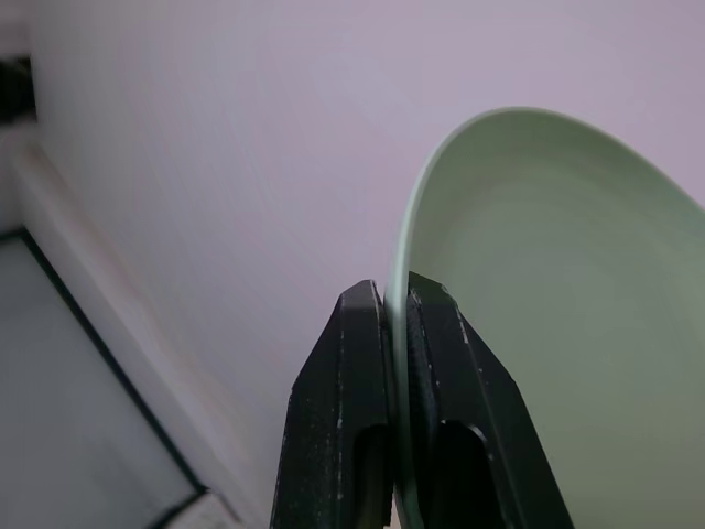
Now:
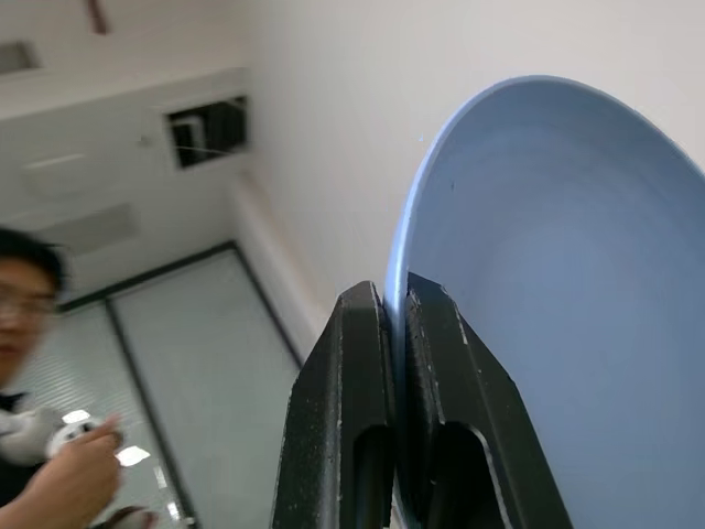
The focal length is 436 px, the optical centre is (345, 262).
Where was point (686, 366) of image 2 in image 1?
hidden
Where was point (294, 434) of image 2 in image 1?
on the gripper
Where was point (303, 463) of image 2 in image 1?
on the gripper
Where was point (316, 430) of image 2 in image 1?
on the gripper
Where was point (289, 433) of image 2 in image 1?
on the gripper
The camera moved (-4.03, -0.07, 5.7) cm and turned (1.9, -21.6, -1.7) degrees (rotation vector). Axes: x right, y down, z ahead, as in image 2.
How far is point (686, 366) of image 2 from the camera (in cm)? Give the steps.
In image 1: hidden, so can't triangulate
Depth ≈ 14.7 cm
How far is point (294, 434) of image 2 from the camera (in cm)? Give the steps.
In image 1: it moves with the camera, so can't triangulate
Depth ≈ 6.1 cm
